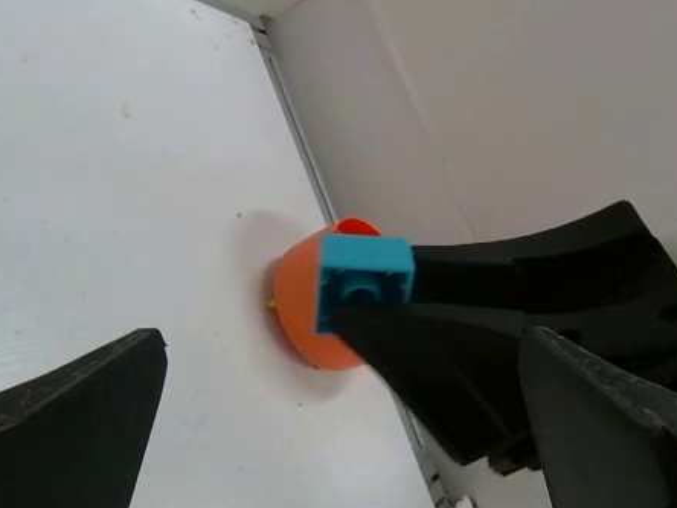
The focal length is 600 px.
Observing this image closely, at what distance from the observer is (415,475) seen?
70.7cm

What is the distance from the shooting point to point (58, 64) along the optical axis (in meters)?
0.516

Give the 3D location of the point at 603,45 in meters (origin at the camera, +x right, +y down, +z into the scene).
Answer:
(0.301, -0.238, 0.672)

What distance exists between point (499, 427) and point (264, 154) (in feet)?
1.847

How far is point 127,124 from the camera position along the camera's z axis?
1.817ft

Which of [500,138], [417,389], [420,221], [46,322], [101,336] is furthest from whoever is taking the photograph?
[420,221]

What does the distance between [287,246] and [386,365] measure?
493 millimetres

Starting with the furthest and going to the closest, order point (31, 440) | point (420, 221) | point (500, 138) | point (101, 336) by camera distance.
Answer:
point (420, 221)
point (500, 138)
point (101, 336)
point (31, 440)

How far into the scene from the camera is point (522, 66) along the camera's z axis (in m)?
0.721

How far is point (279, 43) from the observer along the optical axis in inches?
35.02

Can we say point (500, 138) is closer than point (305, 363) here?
No

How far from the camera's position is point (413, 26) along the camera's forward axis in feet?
2.589

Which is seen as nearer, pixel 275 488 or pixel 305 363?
pixel 275 488

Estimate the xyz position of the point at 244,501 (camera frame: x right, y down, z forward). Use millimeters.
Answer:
(-78, 205, 489)

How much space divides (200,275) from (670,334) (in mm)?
439

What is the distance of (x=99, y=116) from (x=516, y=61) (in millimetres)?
480

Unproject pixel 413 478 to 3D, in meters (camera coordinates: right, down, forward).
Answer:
(0.091, 0.268, 0.702)

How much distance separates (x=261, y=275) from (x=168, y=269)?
120mm

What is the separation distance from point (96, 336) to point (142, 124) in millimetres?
223

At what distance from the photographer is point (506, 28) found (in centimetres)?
72.7

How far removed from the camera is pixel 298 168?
0.768 metres

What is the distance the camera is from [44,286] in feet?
1.394

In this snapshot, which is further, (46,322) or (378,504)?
(378,504)
